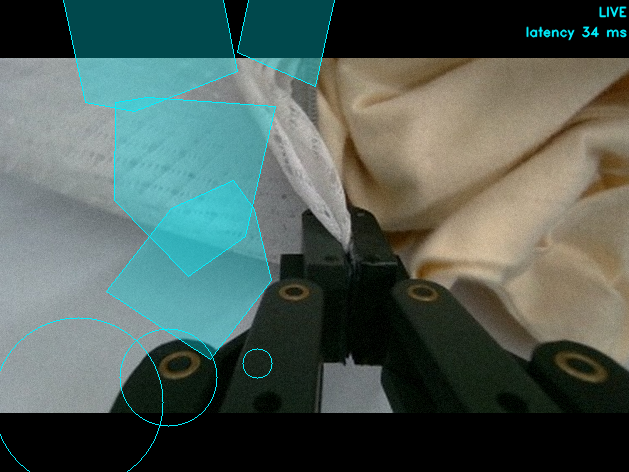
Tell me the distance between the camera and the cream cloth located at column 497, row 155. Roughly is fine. 128 millimeters.
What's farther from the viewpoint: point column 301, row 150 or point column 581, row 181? point column 581, row 181
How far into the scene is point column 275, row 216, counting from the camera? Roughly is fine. I'd say 128 millimeters.
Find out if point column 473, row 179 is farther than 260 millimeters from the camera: no
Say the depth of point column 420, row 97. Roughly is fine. 116 millimeters.
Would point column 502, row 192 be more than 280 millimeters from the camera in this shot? no
